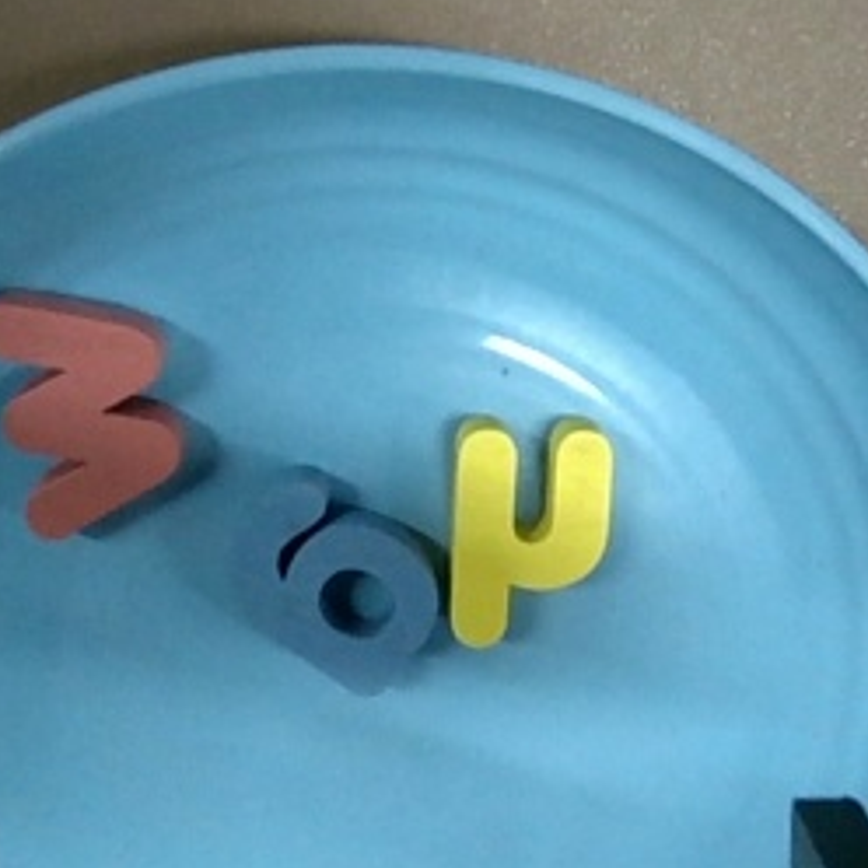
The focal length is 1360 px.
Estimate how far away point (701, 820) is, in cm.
21.6
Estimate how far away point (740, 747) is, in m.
0.215
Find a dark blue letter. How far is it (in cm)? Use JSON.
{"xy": [337, 589], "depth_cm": 20.2}
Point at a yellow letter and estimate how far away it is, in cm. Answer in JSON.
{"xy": [484, 554], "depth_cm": 19.8}
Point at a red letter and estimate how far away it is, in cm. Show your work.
Location: (78, 414)
Endpoints: (61, 298), (122, 513)
Apparent size = sqrt((122 - 61)**2 + (513 - 298)**2) = 223 px
True size ~ 3.2 cm
Distance from the camera = focal length * true size / apparent size = 1360 * 3.2 / 223 = 19.5 cm
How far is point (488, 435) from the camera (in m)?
0.196
